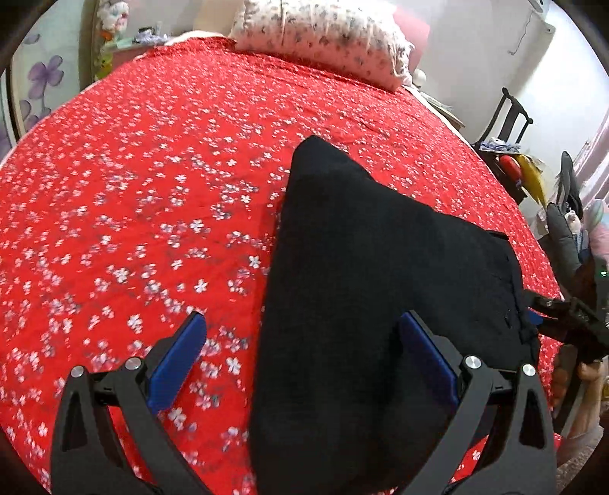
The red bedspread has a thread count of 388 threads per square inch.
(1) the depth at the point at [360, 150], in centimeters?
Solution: 33.8 cm
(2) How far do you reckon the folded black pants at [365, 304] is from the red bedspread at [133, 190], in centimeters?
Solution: 21.9 cm
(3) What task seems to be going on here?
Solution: folding clothes
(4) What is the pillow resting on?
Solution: The pillow is on the bed.
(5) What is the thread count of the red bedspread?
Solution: 388 threads per square inch
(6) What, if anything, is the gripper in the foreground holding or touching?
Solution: black cloth
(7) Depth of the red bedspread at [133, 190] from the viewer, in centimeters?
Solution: 17.4 cm
